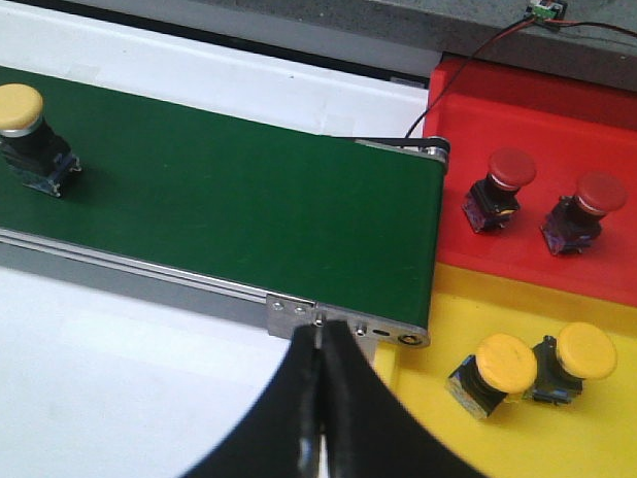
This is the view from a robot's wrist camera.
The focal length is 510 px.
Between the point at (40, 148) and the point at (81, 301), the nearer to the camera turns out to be the point at (40, 148).
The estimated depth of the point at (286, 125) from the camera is 52.0 cm.
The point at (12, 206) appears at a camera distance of 36.5 cm.
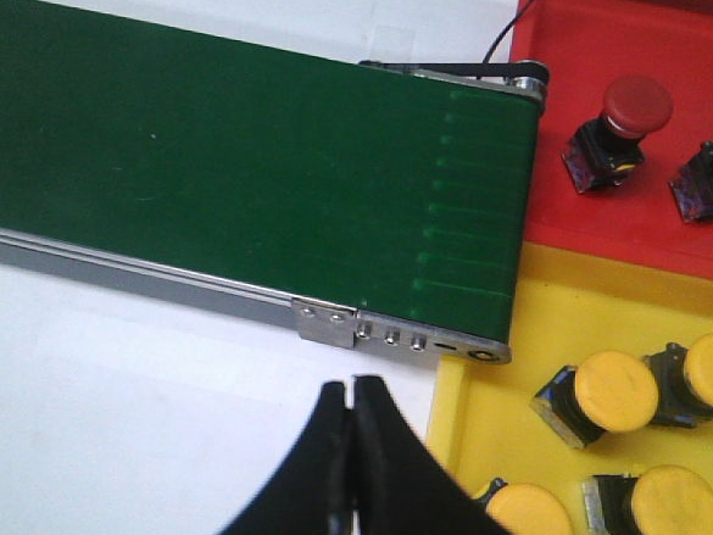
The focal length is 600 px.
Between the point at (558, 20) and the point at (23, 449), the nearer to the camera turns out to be the point at (23, 449).
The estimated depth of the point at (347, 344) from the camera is 35.7 cm.
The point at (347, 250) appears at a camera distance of 31.3 cm.
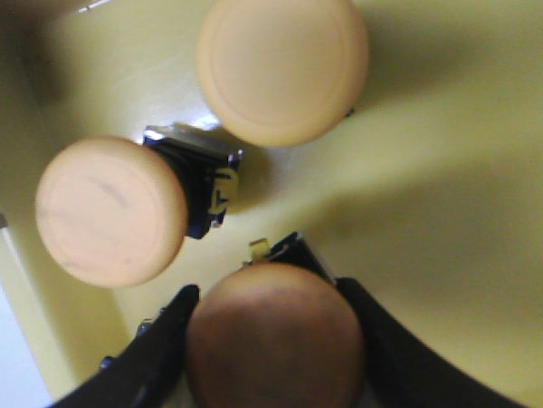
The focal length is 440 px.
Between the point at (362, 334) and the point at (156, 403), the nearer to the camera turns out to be the point at (156, 403).
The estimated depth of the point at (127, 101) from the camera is 18.0 cm.
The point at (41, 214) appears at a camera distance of 11.1 cm.
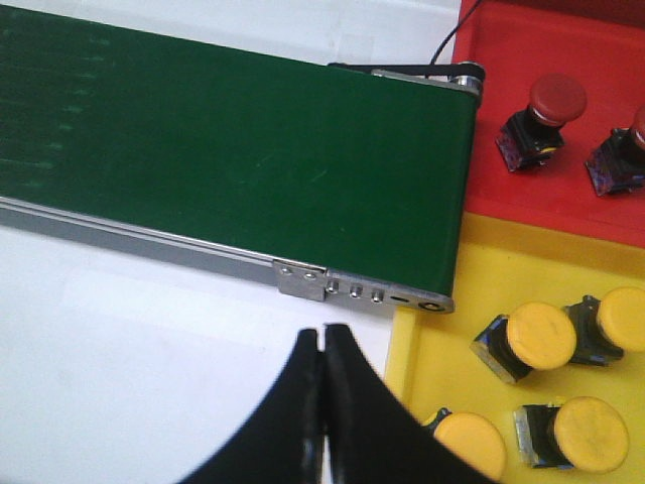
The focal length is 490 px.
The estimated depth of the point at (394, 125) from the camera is 33.9 cm.
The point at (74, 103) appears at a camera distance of 34.3 cm.
